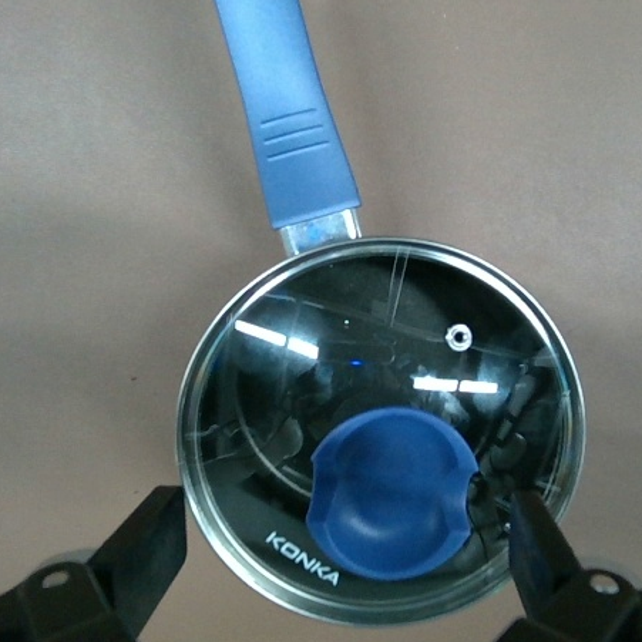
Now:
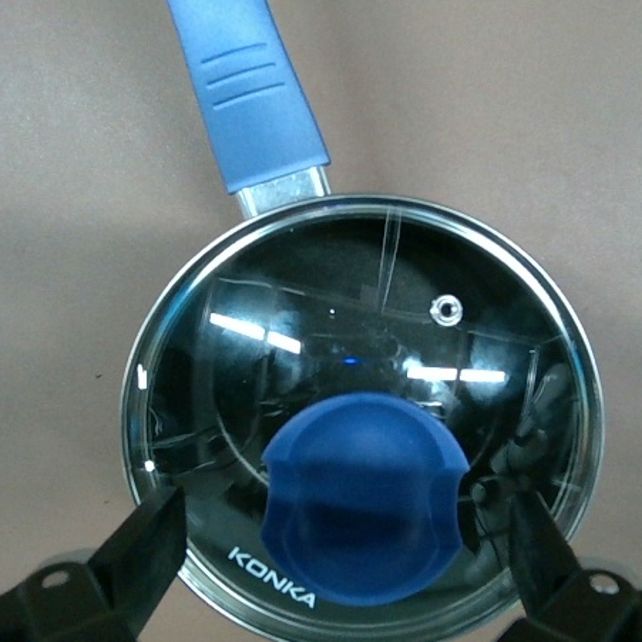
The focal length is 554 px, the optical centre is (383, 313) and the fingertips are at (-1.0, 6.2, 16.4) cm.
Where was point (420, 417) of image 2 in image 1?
[440, 427]
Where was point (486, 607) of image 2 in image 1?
[479, 587]
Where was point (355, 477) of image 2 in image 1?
[384, 477]
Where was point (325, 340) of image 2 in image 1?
[353, 357]
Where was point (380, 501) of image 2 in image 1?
[404, 497]
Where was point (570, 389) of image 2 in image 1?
[558, 406]
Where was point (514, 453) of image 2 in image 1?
[496, 454]
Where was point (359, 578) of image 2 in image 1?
[382, 560]
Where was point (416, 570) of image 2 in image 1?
[429, 554]
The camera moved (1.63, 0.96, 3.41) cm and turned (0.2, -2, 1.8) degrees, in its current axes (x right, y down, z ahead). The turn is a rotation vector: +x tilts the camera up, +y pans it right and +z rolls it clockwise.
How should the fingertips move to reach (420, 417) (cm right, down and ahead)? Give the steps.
Match in image 1: (440, 427)
Lens distortion: small
With the camera's turn undone = (440, 427) rotated by (-0.2, 2, -1.8) degrees = (463, 427)
Parallax in x = 463 - 420 = 43 px
Pixels from centre = 463 - 383 = 80 px
Depth = (focal length * move right - pixels from centre * move ahead) / parallax = (554 * 1.63 - 80 * 3.41) / 43 = (903.02 - 272.8) / 43 = 630.22 / 43 = 14.7 cm
Right of the camera = (x - centre x) * depth / focal length = (420 - 383) * 14.7 / 554 = 1.0 cm
Down from the camera = (y - centre y) * depth / focal length = (417 - 313) * 14.7 / 554 = 2.8 cm
From the fingertips = (right, down, depth) - fingertips = (1.0, 2.8, 14.7) - (-1.0, 6.2, 16.4) = (2.0, -3.4, -1.7) cm
Between the fingers? no
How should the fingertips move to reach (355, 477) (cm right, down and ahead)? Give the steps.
Match in image 1: (384, 477)
Lens distortion: small
With the camera's turn undone = (384, 477) rotated by (-0.2, 2, -1.8) degrees = (409, 479)
Parallax in x = 409 - 355 = 54 px
Pixels from centre = 409 - 383 = 26 px
Depth = (focal length * move right - pixels from centre * move ahead) / parallax = (554 * 1.63 - 26 * 3.41) / 54 = (903.02 - 88.66) / 54 = 814.36 / 54 = 15.1 cm
Right of the camera = (x - centre x) * depth / focal length = (355 - 383) * 15.1 / 554 = -0.8 cm
Down from the camera = (y - centre y) * depth / focal length = (477 - 313) * 15.1 / 554 = 4.5 cm
From the fingertips = (right, down, depth) - fingertips = (-0.8, 4.5, 15.1) - (-1.0, 6.2, 16.4) = (0.2, -1.7, -1.3) cm
Between the fingers? no
